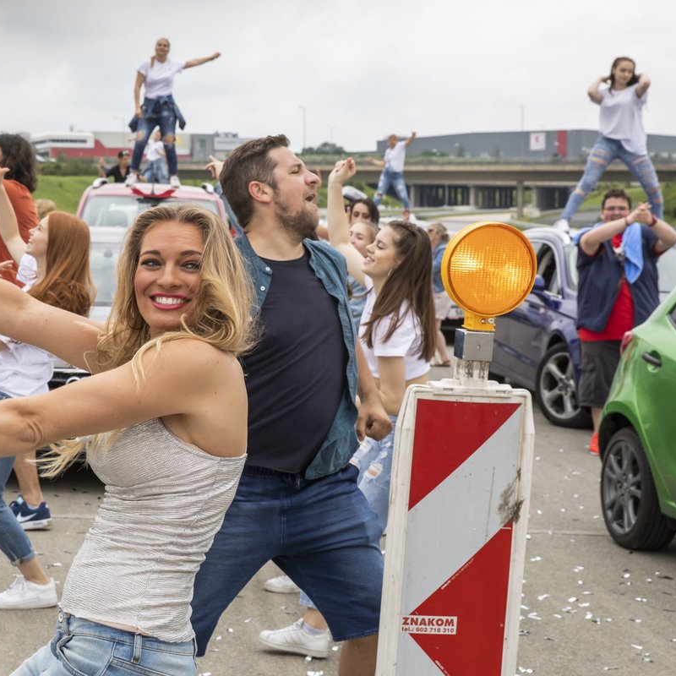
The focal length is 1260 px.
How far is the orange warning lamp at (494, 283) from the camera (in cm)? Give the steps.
Edges: (488, 222), (488, 331)
Actual span ≈ 28.5 cm
Span in the image = 331 - 222 = 109 px
Distance from the camera = focal length · actual span / span in the image = 1260 · 28.5 / 109 = 329.4 cm
